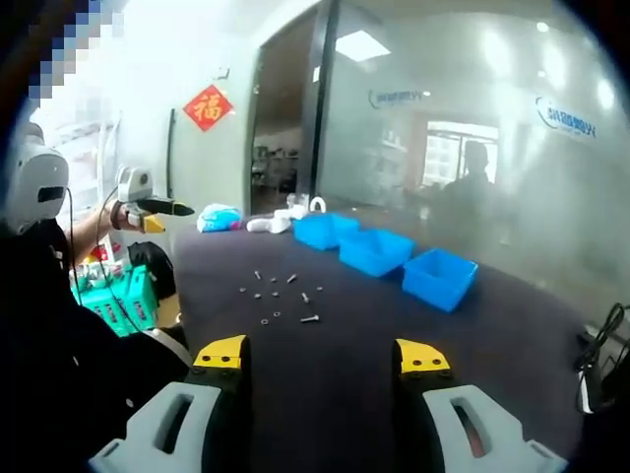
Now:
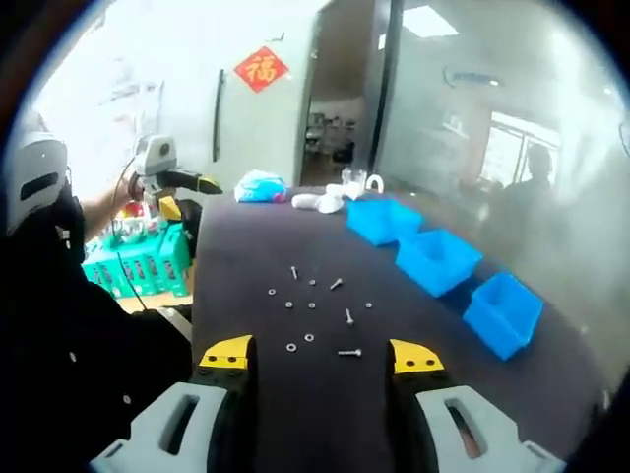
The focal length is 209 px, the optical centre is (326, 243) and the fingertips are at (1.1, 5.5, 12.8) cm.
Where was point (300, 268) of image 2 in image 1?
[262, 272]
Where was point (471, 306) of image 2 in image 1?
[406, 275]
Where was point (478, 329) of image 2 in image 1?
[419, 293]
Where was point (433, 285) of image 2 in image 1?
[374, 269]
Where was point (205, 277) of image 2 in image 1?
[187, 290]
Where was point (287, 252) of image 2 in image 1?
[250, 263]
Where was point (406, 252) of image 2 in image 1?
[347, 249]
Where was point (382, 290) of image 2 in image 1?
[330, 278]
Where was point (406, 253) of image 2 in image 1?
[347, 250]
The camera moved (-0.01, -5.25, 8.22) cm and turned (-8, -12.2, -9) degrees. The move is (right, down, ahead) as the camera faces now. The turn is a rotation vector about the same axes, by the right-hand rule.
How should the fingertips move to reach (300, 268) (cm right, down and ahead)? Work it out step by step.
Same point in image 1: (262, 272)
Lens distortion: small
Corrected for the turn = (262, 272) rotated by (8, 12.2, 9) degrees = (307, 236)
Parallax in y = 236 - 268 = -32 px
Pixels from centre = 236 - 243 = -7 px
Depth = (focal length * move down - pixels from centre * move ahead) / parallax = (209 * (-5.25) - (-7) * 8.22) / (-32) = (-1097.25 - (-57.54)) / (-32) = -1039.71 / (-32) = 32.5 cm
Right of the camera = (x - centre x) * depth / focal length = (300 - 326) * 32.5 / 209 = -4.0 cm
Down from the camera = (y - centre y) * depth / focal length = (268 - 243) * 32.5 / 209 = 3.9 cm
From the fingertips = (right, down, depth) - fingertips = (-4.0, 3.9, 32.5) - (1.1, 5.5, 12.8) = (-5.1, -1.6, 19.7) cm
Between the fingers? no
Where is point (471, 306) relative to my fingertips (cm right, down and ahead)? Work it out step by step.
Same point in image 1: (406, 275)
Lens distortion: too large to triangulate
Depth by eye ~ 24.7 cm
Right of the camera ~ 21.5 cm
Down from the camera ~ 9.5 cm
From the fingertips = (right, down, depth) - fingertips = (21.5, 9.5, 24.7) - (1.1, 5.5, 12.8) = (20.4, 4.0, 11.9) cm
Between the fingers? no
